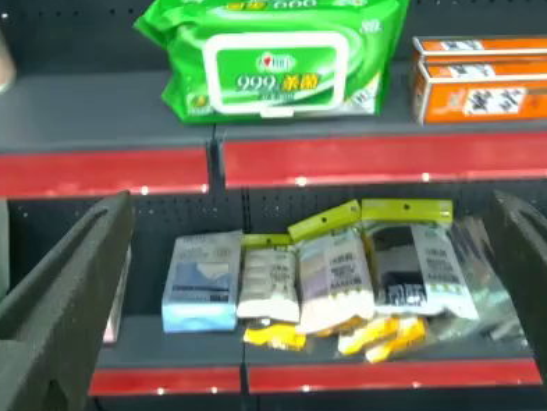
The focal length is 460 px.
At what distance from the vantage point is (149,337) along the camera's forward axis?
28.70 inches

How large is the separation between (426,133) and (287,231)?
513mm

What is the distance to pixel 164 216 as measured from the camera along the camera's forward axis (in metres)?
0.868

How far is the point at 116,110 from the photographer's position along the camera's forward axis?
0.453 meters

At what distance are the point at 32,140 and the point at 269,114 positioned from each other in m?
0.218

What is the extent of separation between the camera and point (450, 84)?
1.278ft

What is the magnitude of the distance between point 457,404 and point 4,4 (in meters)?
1.087

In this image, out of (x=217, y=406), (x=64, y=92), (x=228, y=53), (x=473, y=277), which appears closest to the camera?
(x=228, y=53)

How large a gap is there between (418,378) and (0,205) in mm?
769

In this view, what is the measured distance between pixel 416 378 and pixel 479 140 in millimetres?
429

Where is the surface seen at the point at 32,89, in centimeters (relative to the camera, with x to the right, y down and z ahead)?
(-26.1, -12.5, 49.3)

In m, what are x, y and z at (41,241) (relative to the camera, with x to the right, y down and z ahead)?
(-0.462, 0.073, 0.894)

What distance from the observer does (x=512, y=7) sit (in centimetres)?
63.3

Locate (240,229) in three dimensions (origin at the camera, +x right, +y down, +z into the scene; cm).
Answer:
(-6.7, 4.7, 88.8)

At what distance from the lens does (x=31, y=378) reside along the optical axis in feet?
0.236

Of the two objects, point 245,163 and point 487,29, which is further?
point 487,29

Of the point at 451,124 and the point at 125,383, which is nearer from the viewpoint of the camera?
the point at 451,124

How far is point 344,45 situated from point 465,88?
4.47 inches

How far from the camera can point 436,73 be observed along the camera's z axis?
1.290 ft

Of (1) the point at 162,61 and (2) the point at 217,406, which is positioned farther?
(2) the point at 217,406

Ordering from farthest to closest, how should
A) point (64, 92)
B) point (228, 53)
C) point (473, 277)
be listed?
point (473, 277) → point (64, 92) → point (228, 53)

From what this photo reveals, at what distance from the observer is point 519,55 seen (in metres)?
0.417

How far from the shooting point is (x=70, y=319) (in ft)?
0.285
